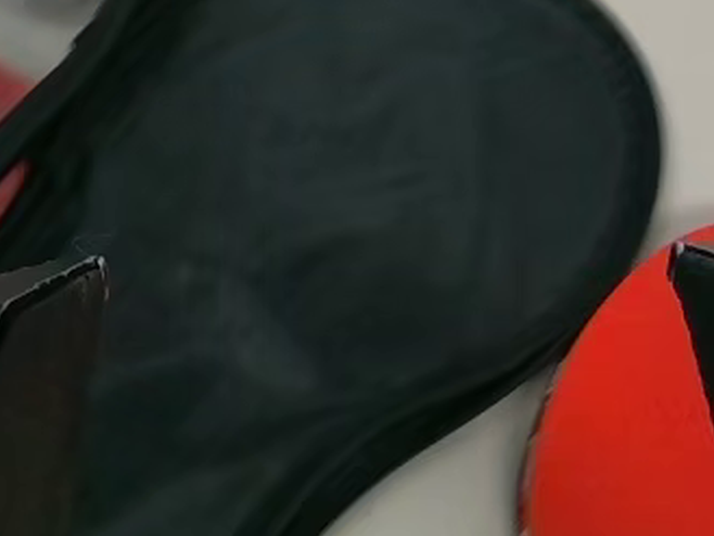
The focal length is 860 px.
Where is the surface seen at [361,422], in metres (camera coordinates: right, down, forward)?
(0.001, 0.041, 0.238)

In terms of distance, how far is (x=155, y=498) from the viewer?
22.2 centimetres

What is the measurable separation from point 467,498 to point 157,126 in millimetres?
143

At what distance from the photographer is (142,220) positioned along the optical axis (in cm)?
25.1

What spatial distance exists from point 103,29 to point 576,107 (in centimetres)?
15.7

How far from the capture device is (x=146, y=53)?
0.27 meters

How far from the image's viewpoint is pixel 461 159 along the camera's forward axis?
276mm

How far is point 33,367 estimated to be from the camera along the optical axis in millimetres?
78

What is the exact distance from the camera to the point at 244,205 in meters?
0.26

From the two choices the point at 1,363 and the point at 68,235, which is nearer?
the point at 1,363

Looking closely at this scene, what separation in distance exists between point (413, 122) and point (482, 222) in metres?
0.04

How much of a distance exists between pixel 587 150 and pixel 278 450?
13.9cm

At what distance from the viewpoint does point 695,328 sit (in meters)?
0.10

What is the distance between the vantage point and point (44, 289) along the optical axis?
83mm

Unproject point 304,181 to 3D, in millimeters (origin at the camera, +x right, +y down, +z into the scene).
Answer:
(-16, -27, 265)

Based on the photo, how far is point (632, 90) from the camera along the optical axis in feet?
0.96

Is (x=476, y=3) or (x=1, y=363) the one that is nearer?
(x=1, y=363)

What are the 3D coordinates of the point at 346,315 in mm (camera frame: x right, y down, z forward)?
(-3, 13, 249)

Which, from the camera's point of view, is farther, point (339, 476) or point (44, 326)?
point (339, 476)

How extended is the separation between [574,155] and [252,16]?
118mm

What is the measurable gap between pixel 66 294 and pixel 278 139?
18.9cm
